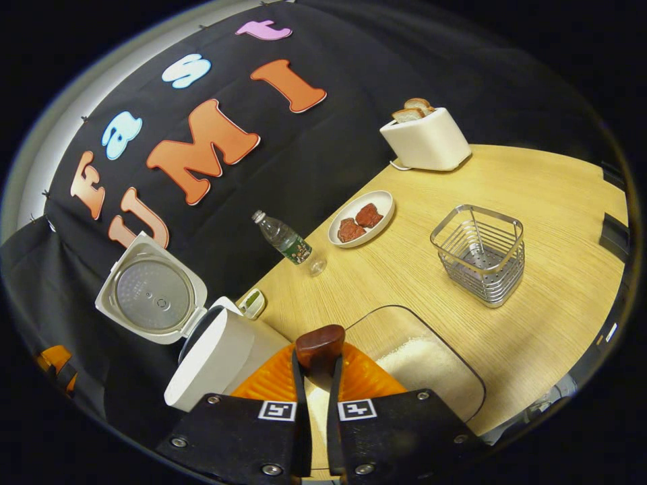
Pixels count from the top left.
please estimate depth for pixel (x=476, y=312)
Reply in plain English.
Pixel (x=476, y=312) sits about 201 millimeters away.
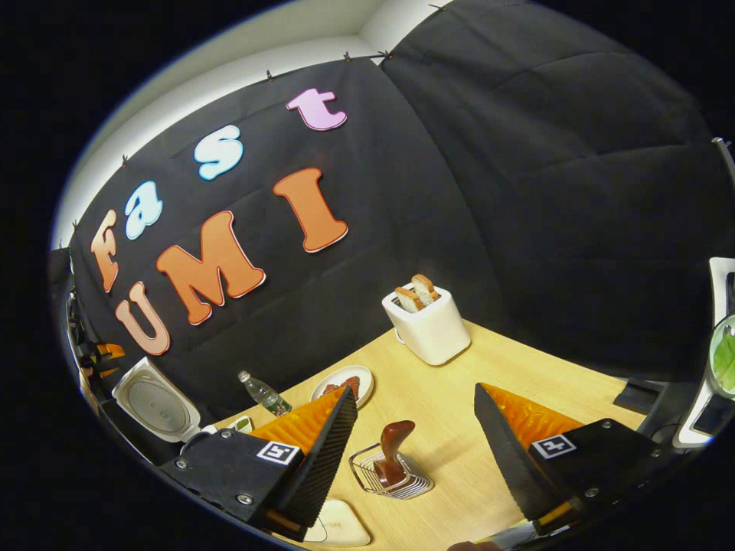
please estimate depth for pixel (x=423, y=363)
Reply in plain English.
Pixel (x=423, y=363) sits about 544 millimeters away.
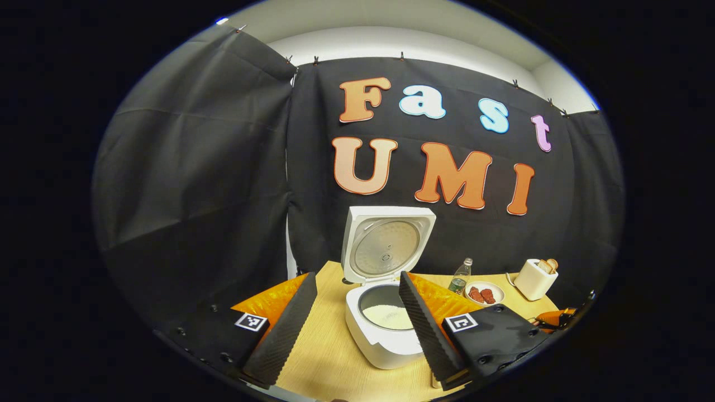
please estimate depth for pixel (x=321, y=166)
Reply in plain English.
Pixel (x=321, y=166) sits about 915 millimeters away.
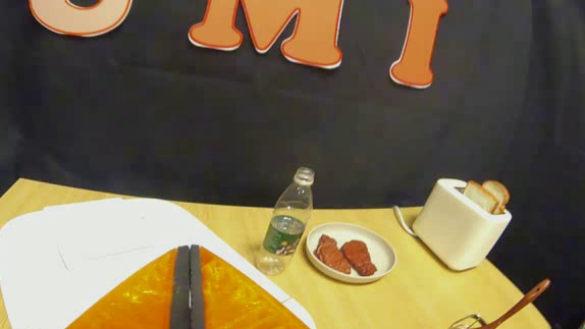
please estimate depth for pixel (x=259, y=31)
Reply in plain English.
Pixel (x=259, y=31) sits about 638 millimeters away.
